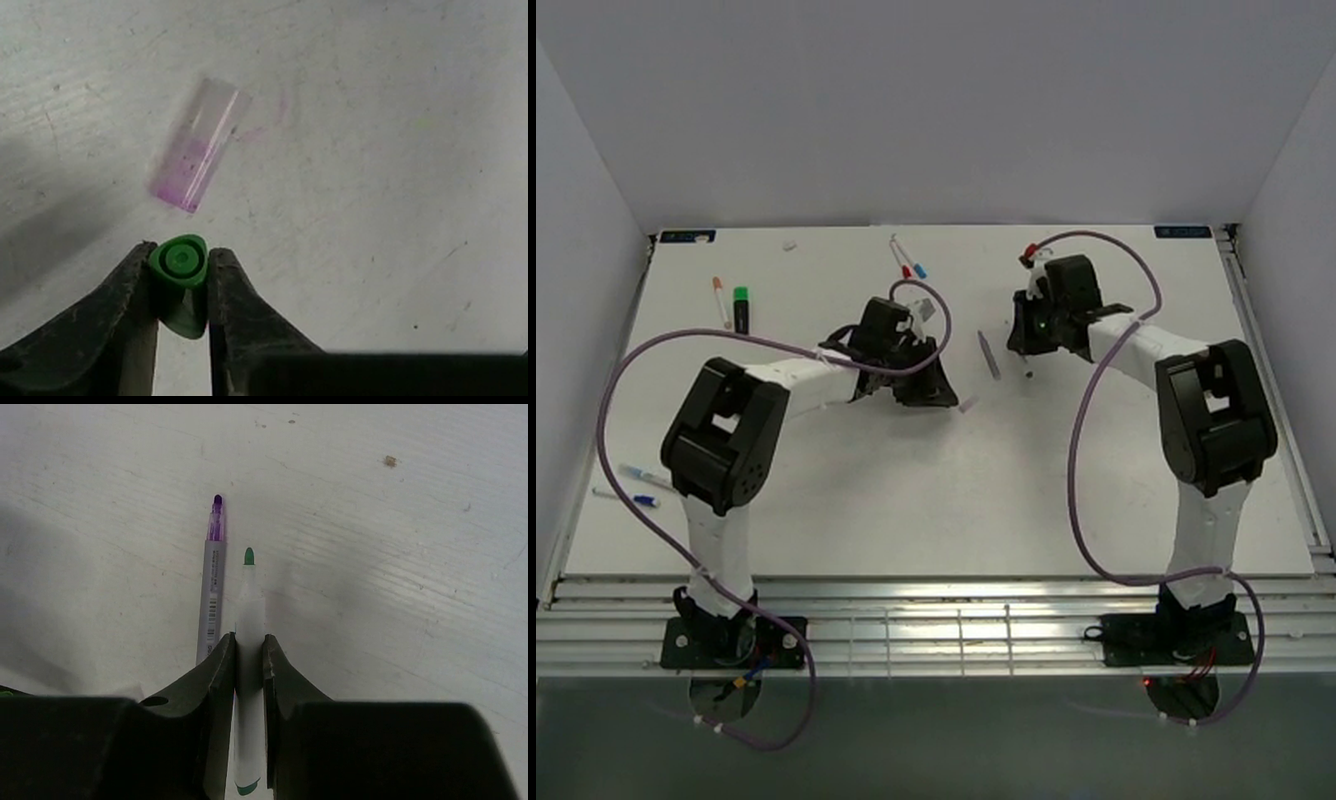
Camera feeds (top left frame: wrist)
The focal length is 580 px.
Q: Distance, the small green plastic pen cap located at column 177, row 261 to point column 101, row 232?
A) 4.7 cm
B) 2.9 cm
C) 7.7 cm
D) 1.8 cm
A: A
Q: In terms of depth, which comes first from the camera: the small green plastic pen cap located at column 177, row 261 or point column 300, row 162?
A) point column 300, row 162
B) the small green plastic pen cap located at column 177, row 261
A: B
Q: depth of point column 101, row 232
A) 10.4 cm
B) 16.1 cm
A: B
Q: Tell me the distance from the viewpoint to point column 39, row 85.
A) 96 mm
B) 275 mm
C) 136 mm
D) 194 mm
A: C
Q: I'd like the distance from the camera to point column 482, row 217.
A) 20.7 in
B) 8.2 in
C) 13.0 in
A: C
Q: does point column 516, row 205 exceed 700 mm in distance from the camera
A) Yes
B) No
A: B
